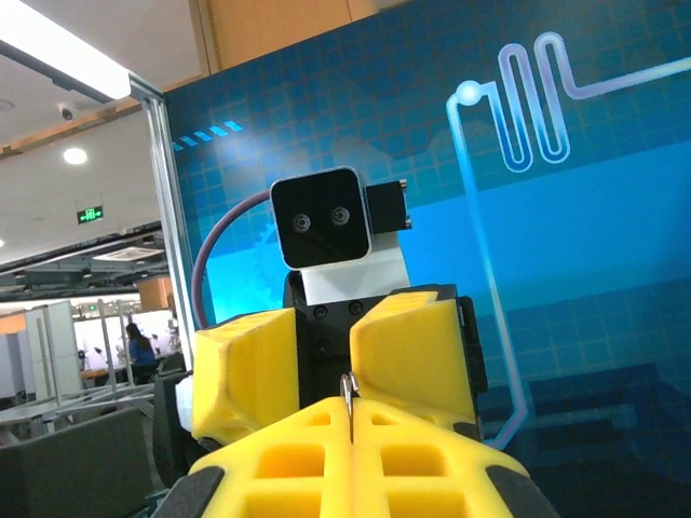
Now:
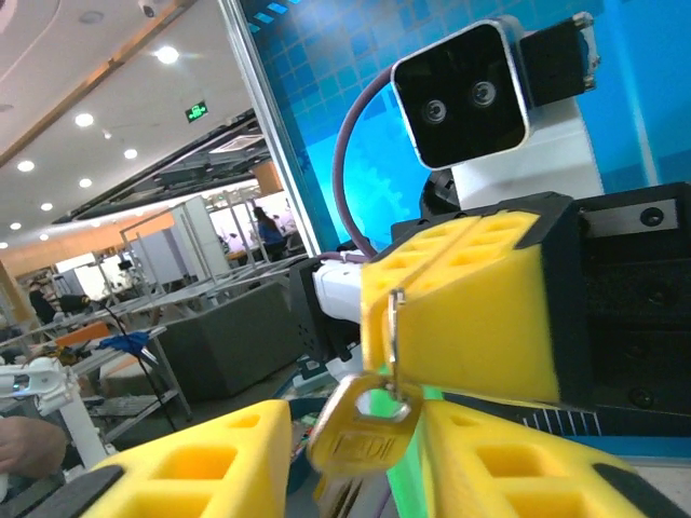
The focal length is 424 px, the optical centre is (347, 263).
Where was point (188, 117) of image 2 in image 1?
[79, 218]
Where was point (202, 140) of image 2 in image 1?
[87, 244]
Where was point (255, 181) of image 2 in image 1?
[137, 296]
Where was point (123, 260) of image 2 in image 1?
out of view
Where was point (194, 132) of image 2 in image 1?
[81, 234]
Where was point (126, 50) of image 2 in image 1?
[29, 142]
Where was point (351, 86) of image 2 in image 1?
[259, 213]
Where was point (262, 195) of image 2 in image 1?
[142, 311]
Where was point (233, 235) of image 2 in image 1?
[98, 350]
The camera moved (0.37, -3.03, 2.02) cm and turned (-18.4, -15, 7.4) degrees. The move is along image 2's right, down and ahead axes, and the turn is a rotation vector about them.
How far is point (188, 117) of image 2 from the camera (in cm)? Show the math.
Same point in image 1: (79, 218)
Lens distortion: small
Without the rotation = (79, 218) rotated by (18.4, 15, -7.4) degrees = (191, 113)
Disparity in y = 113 - 117 = -4 px, too small to triangulate
Depth by eye ≈ 407.7 cm
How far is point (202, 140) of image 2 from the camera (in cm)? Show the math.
Same point in image 1: (87, 244)
Lens distortion: small
Without the rotation = (87, 244) rotated by (18.4, 15, -7.4) degrees = (204, 137)
Disparity in y = 137 - 140 = -3 px, too small to triangulate
Depth by eye ≈ 447.8 cm
